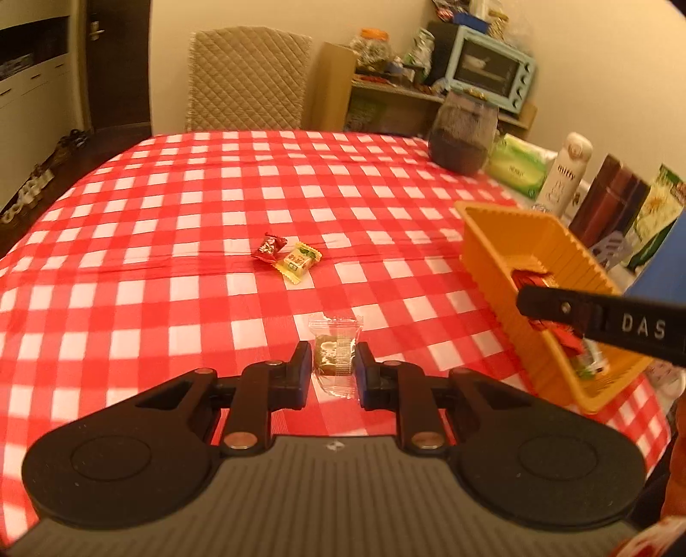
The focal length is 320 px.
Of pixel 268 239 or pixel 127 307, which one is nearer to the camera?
pixel 127 307

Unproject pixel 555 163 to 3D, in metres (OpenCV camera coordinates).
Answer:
(0.435, -0.210, 0.489)

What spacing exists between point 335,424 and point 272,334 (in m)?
0.092

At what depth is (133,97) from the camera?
7.021 ft

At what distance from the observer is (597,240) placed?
0.436 m

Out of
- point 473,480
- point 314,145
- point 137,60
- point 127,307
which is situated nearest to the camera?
point 473,480

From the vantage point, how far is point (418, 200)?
0.470 m

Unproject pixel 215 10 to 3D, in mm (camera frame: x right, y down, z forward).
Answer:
(-462, -1023, 880)

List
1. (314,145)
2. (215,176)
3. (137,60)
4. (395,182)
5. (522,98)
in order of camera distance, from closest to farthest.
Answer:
(215,176)
(395,182)
(314,145)
(522,98)
(137,60)

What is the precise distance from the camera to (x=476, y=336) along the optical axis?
29.3 centimetres

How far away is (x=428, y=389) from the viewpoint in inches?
3.24

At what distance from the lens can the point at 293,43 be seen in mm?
916

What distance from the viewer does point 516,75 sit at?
3.419 ft

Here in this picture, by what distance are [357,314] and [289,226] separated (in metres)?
0.140

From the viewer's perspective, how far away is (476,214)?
13.96 inches

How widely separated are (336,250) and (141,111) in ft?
9.652

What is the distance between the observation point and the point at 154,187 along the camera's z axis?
0.387 metres

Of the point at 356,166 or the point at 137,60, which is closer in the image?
the point at 356,166

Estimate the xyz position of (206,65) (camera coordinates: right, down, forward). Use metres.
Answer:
(-0.433, -0.695, 0.863)

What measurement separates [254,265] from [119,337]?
0.491 ft

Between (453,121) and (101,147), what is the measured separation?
2706mm

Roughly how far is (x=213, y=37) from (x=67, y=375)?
1.090m

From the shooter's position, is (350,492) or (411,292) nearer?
(350,492)
